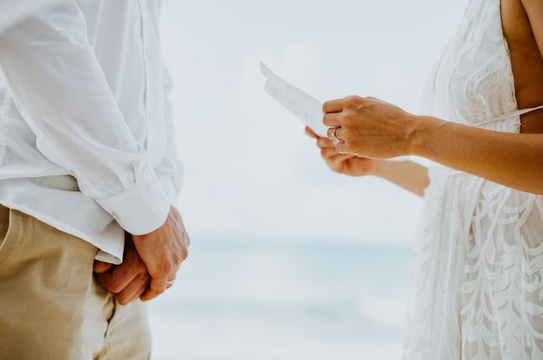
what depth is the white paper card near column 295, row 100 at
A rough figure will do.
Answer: 93cm
